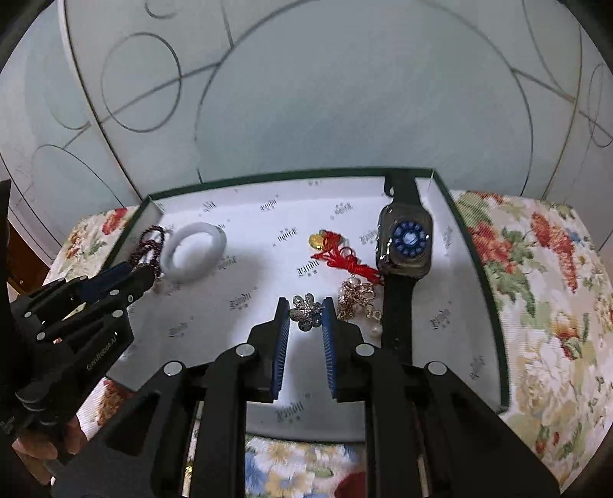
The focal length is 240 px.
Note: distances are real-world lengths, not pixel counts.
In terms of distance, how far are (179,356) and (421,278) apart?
0.187 meters

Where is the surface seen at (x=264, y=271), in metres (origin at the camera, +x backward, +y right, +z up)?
(-0.189, -0.034, -0.020)

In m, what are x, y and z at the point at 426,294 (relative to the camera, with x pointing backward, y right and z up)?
(-0.156, 0.089, -0.035)

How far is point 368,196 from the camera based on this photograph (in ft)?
0.741

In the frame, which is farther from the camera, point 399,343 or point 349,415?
point 399,343

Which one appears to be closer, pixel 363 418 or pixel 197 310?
pixel 363 418

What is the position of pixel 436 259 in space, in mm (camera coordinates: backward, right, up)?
(-172, 106, -10)

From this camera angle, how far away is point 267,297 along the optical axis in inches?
6.85

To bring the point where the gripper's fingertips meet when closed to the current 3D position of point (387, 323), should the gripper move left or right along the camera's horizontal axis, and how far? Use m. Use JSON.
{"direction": "right", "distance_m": 0.053}

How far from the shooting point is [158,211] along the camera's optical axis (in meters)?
0.256

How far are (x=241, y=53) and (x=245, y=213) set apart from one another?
0.175 meters

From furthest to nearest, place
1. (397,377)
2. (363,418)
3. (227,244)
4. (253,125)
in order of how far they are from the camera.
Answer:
1. (253,125)
2. (227,244)
3. (363,418)
4. (397,377)

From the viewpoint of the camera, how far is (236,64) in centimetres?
18.3

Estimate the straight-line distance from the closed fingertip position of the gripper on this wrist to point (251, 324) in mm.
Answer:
55

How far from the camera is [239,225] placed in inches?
8.97

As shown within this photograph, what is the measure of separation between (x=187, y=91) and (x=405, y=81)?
241 mm

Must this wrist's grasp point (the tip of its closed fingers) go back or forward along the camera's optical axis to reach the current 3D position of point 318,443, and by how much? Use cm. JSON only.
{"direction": "back", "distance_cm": 4.3}

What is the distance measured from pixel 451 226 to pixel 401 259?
0.066 m

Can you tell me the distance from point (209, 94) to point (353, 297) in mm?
257

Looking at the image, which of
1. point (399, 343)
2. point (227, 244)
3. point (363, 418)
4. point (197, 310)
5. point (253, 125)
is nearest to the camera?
point (363, 418)

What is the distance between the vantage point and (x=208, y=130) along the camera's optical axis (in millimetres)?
248

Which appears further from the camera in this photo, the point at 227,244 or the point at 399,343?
the point at 227,244

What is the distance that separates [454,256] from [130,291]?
0.241 meters

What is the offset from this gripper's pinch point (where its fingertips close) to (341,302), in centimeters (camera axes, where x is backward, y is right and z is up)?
(-3.2, 2.4, -0.2)

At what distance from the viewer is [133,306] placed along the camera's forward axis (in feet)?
0.592

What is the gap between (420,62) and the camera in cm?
16.0

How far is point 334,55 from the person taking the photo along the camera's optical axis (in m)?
0.172
